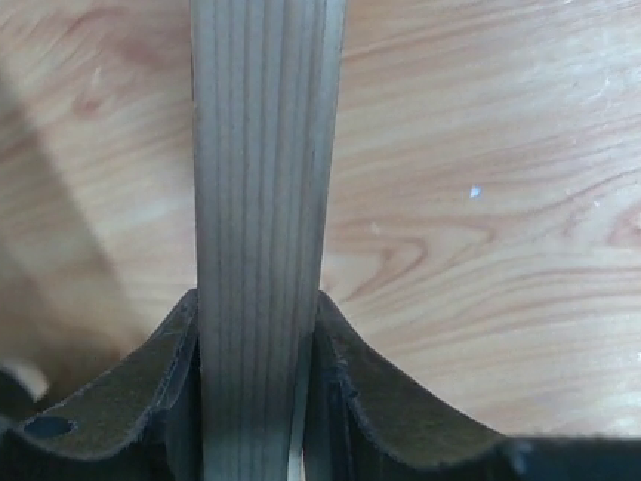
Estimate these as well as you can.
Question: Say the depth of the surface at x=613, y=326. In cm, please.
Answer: About 19.6 centimeters from the camera.

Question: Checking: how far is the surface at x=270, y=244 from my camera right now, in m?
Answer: It's about 0.095 meters away.

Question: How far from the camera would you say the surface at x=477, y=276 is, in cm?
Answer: Maybe 18.6 centimeters.

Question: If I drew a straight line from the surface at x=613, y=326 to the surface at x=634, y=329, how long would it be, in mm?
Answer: That's roughly 6 millimeters.

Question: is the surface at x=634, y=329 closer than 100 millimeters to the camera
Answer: No

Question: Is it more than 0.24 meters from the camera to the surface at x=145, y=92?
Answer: No

